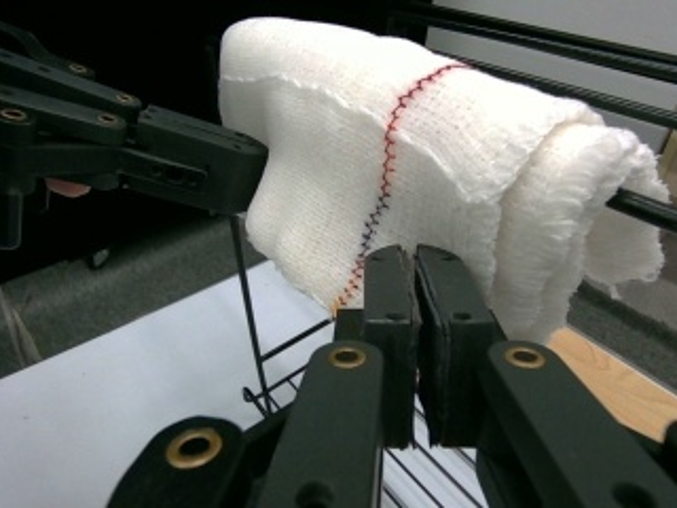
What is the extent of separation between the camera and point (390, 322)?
0.239 ft

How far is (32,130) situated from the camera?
117 mm

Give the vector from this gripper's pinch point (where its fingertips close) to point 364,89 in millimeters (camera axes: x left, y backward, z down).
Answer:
(9, -19, -53)

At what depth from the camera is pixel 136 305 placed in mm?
1369

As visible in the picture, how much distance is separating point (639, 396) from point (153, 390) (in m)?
0.40

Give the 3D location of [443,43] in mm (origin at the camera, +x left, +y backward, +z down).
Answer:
(-351, -1508, -702)

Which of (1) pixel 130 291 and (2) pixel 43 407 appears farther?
(1) pixel 130 291

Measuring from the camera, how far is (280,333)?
0.41m

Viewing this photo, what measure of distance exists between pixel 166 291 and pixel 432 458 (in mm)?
1245

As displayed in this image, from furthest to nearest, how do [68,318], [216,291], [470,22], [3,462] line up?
[68,318], [470,22], [216,291], [3,462]

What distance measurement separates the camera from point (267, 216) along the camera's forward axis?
16.0 cm

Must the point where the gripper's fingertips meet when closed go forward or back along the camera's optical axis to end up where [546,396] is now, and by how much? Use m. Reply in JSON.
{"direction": "back", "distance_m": 0.054}

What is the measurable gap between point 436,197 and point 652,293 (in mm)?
1537

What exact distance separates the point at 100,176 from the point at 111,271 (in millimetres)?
1502

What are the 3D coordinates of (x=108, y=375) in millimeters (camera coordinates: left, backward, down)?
(185, -383, 98)

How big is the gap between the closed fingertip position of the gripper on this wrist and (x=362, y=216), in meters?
0.03

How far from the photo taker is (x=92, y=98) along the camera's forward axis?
0.455ft

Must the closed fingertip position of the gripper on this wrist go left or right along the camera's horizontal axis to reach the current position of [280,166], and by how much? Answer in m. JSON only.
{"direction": "left", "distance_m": 0.036}

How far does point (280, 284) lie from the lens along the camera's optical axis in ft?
1.53

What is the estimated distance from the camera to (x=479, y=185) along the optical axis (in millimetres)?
110

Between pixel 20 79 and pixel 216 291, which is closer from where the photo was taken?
pixel 20 79

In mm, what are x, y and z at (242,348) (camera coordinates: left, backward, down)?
(82, -404, 81)

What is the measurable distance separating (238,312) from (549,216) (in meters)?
0.36

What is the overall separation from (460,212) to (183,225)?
5.538 ft

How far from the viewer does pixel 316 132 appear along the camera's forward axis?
0.14 m

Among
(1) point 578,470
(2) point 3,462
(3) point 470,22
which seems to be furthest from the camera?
(3) point 470,22

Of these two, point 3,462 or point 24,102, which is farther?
point 3,462
